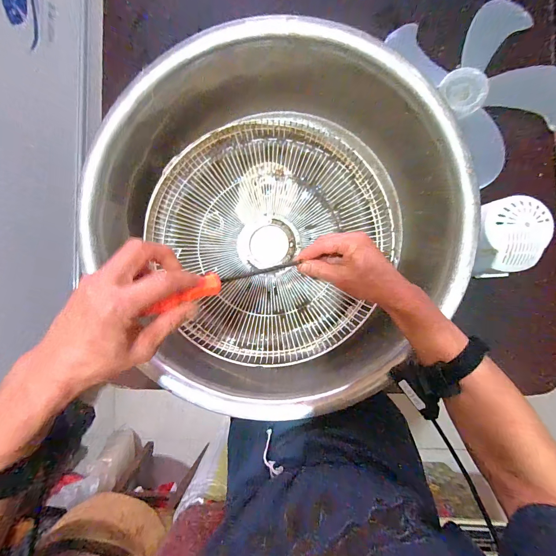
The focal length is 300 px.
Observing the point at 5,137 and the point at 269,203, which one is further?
the point at 5,137

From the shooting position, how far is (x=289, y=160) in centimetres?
58.4

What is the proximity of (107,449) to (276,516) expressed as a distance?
43.01 inches

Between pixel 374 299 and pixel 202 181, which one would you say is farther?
pixel 202 181

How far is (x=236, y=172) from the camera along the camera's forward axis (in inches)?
23.46

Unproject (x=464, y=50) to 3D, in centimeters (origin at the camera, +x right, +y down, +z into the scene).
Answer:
(36.2, -44.1, 57.7)

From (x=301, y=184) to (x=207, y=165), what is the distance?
0.189 meters

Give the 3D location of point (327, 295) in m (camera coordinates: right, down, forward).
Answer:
(0.094, 0.033, 0.569)

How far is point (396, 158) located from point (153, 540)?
1.197m

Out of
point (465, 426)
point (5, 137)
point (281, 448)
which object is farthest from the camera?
point (5, 137)

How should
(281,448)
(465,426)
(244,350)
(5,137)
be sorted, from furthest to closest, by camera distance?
(5,137) > (244,350) > (281,448) > (465,426)

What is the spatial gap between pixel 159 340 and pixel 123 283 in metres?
0.065

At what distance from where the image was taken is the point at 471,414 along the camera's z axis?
31.6 cm

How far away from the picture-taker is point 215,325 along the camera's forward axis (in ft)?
1.855

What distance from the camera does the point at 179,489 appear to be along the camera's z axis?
1.126 meters

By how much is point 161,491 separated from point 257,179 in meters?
1.215

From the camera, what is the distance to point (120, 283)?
252 millimetres

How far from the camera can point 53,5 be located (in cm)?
94.5

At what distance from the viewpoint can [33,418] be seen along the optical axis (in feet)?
0.795

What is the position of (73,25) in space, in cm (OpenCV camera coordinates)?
(-70.2, -86.7, 102.2)

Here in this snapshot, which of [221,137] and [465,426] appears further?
[221,137]

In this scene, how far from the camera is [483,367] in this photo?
0.321 meters

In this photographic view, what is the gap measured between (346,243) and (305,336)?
24.1 cm
